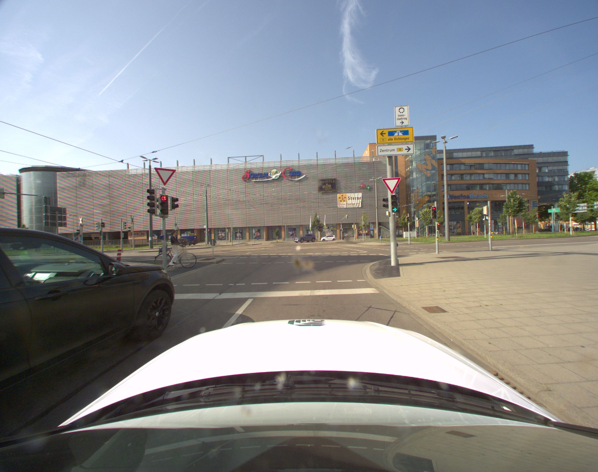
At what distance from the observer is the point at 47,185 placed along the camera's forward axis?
228 feet

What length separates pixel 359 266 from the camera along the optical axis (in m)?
10.6

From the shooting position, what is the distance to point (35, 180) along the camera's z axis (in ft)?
228

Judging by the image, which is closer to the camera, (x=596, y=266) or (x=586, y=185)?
(x=596, y=266)

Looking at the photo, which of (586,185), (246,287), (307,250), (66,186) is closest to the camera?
(246,287)

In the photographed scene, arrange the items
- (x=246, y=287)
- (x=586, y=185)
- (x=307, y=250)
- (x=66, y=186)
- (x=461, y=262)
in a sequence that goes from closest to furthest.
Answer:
(x=246, y=287)
(x=461, y=262)
(x=307, y=250)
(x=66, y=186)
(x=586, y=185)

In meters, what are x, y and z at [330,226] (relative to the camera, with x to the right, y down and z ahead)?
(7.79, -2.27, 65.15)

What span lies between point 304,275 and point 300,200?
57.8m

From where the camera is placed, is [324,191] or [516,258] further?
[324,191]

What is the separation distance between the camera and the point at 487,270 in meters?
7.55

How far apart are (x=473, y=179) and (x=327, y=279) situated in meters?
81.8

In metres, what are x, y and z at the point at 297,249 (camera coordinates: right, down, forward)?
(-0.51, 1.40, 21.15)

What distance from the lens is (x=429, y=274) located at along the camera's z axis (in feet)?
24.2

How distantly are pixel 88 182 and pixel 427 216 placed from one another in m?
96.7

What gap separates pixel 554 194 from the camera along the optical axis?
243 ft

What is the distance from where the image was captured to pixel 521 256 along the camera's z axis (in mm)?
10669

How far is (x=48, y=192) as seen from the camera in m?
69.7

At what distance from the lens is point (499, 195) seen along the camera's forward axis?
69.1 metres

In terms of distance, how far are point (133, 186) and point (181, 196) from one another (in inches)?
724

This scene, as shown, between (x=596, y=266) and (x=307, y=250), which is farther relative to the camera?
(x=307, y=250)

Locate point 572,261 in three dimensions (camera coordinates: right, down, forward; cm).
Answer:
(1030, 99, 856)

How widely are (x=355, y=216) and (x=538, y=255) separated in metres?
54.2

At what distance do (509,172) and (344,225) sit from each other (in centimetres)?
5433
